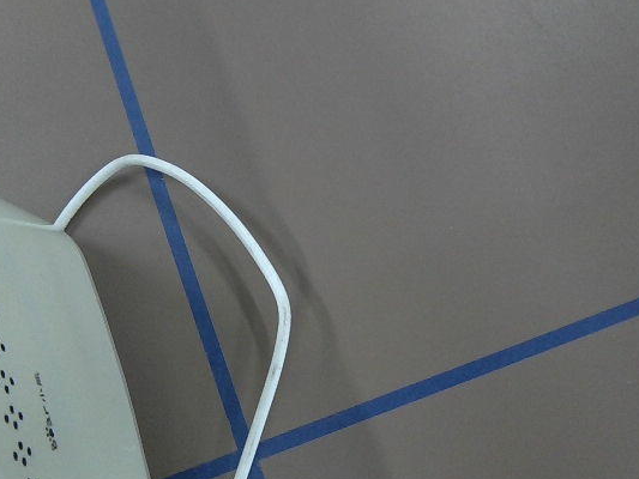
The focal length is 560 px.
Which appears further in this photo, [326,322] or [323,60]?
[323,60]

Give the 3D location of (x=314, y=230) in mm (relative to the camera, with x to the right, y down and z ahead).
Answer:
(-3, -6, 365)

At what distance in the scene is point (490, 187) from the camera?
37.0 cm

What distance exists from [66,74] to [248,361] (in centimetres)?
23.5

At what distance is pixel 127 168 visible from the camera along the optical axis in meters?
0.373

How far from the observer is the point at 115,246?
36.3 cm

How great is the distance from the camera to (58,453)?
21.9cm

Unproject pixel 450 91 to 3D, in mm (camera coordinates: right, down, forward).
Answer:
(89, -101, 383)

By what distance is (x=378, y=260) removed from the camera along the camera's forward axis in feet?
1.184

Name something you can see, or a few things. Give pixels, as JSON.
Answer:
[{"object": "white cable", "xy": [283, 309]}]

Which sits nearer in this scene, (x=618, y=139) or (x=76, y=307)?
(x=76, y=307)

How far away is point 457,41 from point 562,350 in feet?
0.717

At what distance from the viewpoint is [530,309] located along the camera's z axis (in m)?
0.354

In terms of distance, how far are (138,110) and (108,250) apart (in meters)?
0.099

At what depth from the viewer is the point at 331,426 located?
34.1cm

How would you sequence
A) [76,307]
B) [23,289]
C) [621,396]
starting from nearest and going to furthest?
[23,289] → [76,307] → [621,396]

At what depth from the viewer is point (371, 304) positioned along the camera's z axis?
0.355m

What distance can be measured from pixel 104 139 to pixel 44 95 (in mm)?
55
